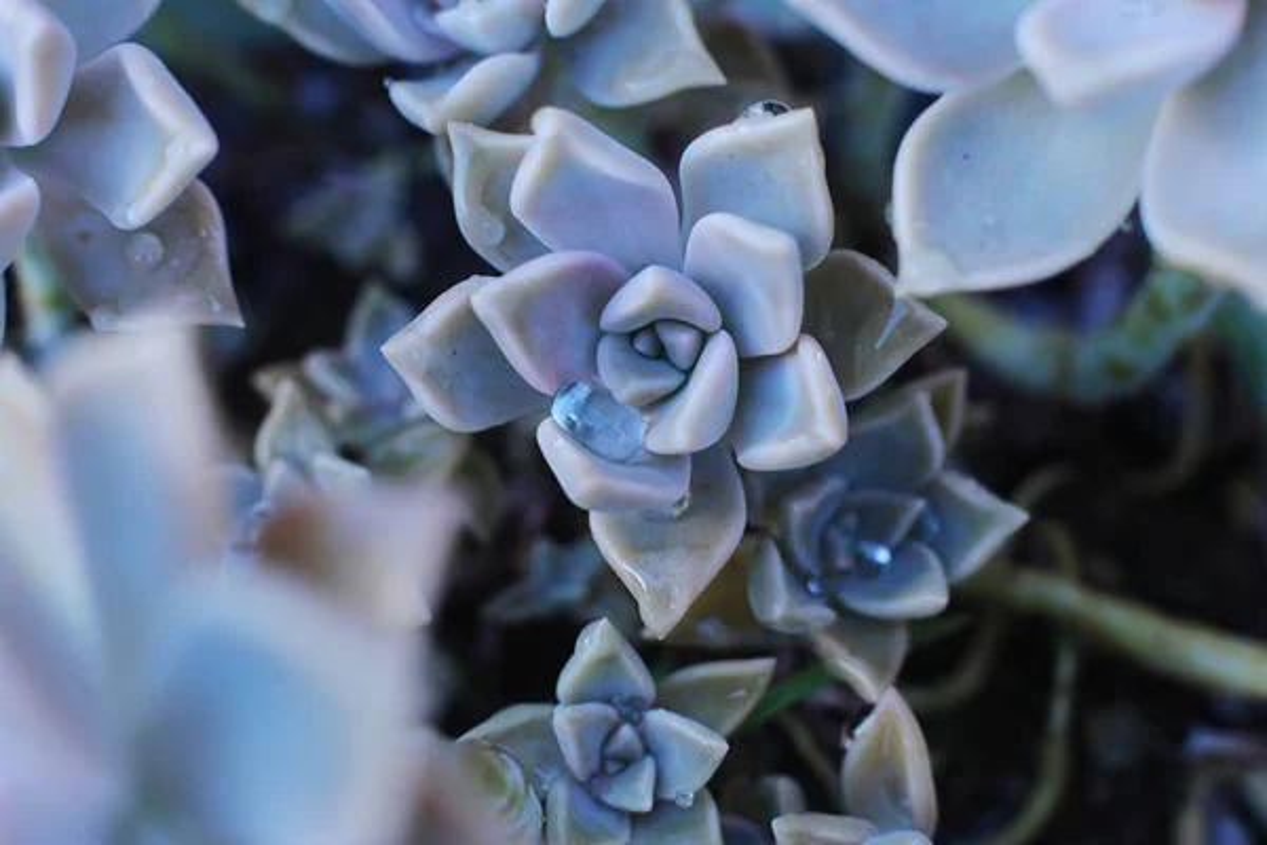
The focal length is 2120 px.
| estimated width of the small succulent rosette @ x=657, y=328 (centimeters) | 5 |
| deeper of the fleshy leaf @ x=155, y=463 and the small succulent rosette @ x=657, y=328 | small succulent rosette |
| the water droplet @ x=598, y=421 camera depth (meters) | 0.23 |
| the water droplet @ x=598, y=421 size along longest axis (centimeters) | 1 |
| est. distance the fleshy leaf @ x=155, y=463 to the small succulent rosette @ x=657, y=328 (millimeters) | 62 |
